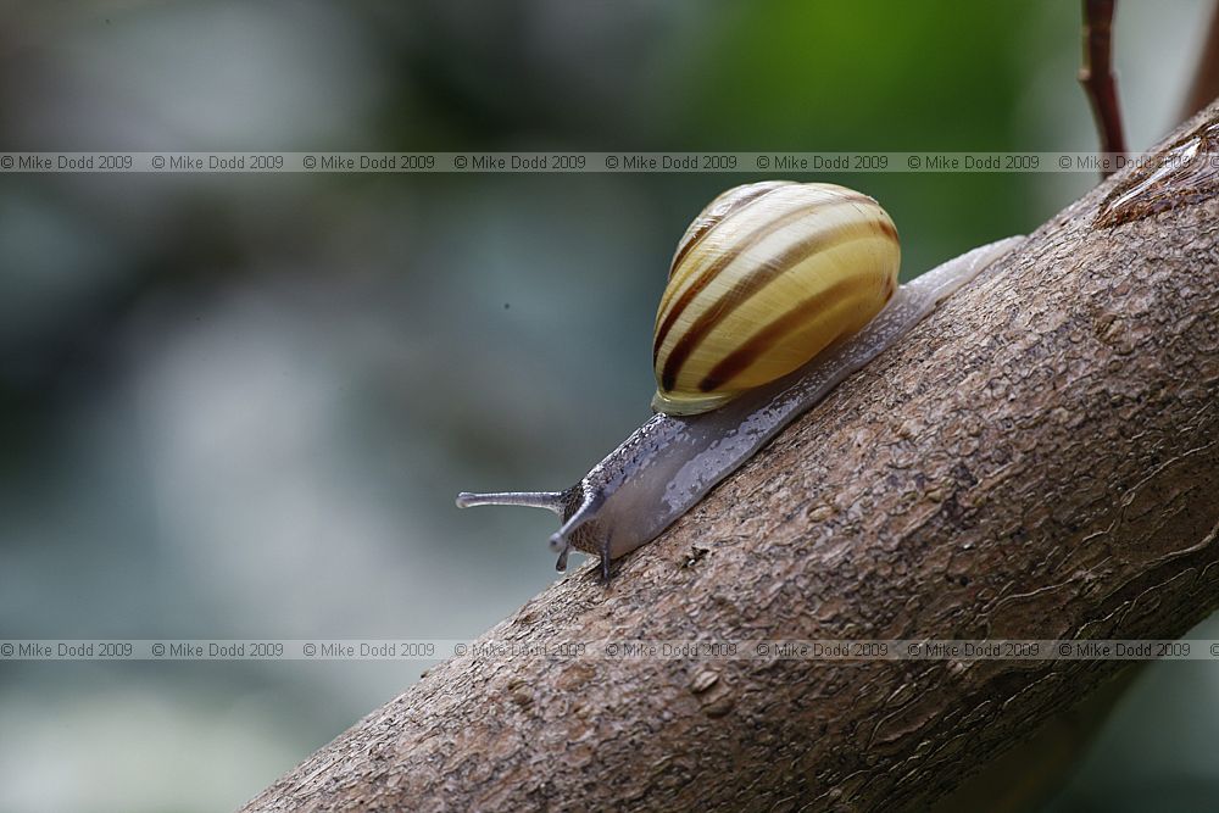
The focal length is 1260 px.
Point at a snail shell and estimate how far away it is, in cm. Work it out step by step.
Pixel: (767, 288)
Opposite edges: (652, 400), (877, 202)
Size in the image = √((877 - 652)² + (400 - 202)²) = 300 px
Real size ≈ 1.9 cm
Depth = focal length × real size / size in the image = 1260 × 1.9 / 300 = 8.0 cm
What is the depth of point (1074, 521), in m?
0.07
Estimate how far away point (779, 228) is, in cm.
8.2
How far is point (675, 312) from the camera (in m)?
0.09
